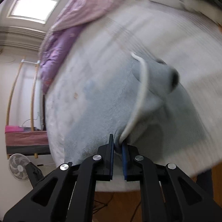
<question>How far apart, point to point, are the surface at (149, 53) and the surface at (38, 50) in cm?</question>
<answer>336.8</answer>
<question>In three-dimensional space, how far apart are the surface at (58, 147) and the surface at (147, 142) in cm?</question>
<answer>62.4</answer>
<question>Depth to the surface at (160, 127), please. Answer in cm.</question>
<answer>20.8</answer>
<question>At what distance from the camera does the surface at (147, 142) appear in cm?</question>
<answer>22.3</answer>
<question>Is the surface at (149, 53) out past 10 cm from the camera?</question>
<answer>yes</answer>
